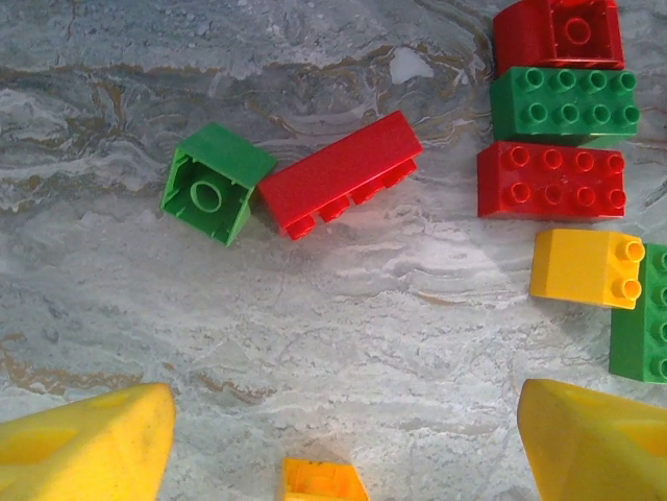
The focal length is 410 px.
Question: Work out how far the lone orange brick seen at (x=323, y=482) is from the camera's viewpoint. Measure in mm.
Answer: ~157 mm

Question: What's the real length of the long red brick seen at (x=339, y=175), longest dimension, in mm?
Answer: ~64 mm

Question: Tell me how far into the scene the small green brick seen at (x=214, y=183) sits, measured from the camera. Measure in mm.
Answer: ~155 mm

